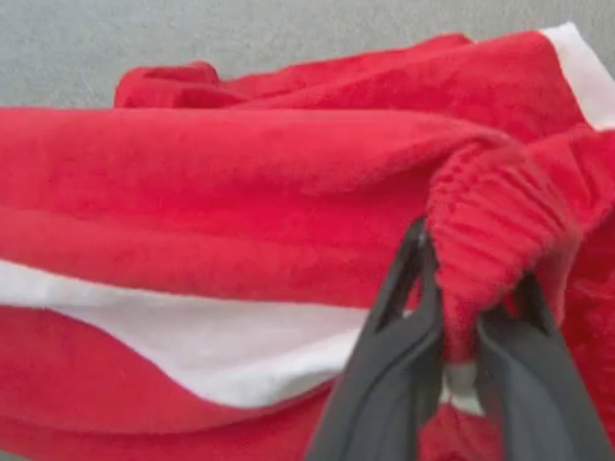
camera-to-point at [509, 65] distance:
8.9 inches.
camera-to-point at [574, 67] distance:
9.1 inches.
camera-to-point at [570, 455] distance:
2.4 inches.
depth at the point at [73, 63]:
13.8 inches.
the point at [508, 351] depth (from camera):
2.9 inches.
